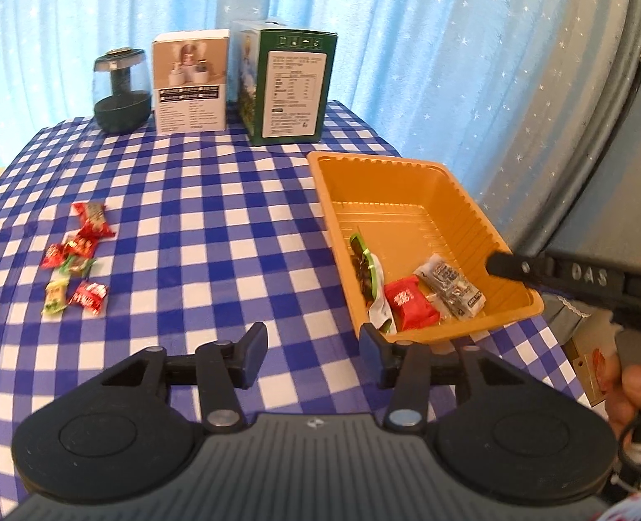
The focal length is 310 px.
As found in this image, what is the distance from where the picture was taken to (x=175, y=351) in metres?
0.245

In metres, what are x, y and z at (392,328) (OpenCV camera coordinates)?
(0.065, 0.062, 0.272)

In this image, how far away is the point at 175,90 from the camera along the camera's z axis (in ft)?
1.441

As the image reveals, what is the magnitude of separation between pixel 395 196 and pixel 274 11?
0.599 m

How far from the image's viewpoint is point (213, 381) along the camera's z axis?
0.074 metres

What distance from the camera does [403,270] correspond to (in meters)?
0.360

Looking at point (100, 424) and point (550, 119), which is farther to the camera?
point (550, 119)

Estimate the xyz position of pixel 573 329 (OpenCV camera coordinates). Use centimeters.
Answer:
(108.8, 30.6, 98.4)

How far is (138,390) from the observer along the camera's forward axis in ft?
0.207

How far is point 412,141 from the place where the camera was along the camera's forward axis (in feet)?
2.889

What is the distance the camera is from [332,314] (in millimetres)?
303

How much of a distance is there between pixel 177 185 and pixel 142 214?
7.0 cm

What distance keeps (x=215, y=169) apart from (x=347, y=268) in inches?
11.10

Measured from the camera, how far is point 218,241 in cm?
34.0

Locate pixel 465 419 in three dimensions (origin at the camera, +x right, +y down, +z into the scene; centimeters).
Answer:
(3.2, 3.5, 5.6)

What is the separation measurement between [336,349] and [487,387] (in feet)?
0.715

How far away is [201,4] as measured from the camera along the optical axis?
56.2 centimetres

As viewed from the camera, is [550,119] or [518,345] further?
[550,119]

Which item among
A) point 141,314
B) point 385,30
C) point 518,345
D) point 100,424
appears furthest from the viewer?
point 385,30

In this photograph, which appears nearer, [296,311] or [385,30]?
[296,311]

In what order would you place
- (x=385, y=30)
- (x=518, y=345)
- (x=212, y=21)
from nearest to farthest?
(x=518, y=345) → (x=212, y=21) → (x=385, y=30)

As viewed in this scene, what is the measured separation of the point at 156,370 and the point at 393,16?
90.1cm

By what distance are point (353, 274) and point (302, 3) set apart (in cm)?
72.9
